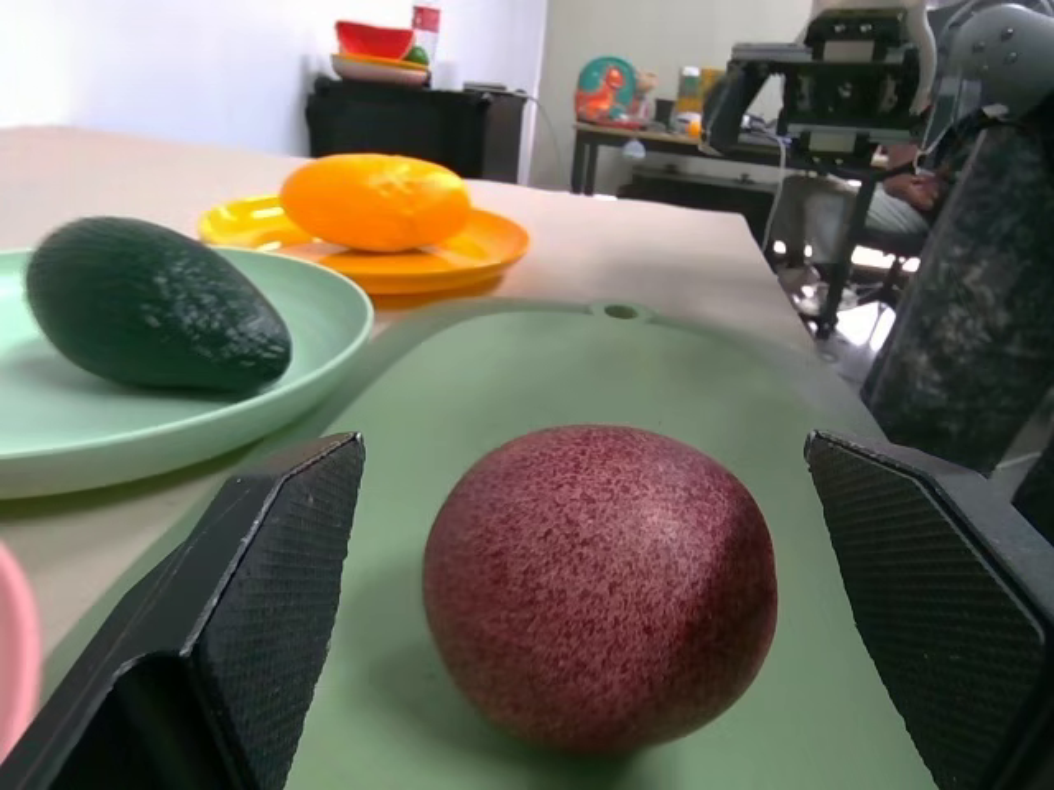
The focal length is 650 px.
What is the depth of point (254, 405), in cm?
18.3
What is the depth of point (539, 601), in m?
0.100
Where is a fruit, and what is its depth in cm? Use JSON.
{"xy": [601, 568], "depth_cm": 9.9}
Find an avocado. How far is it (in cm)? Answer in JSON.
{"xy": [134, 300], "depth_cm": 20.1}
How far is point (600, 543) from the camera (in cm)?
9.9
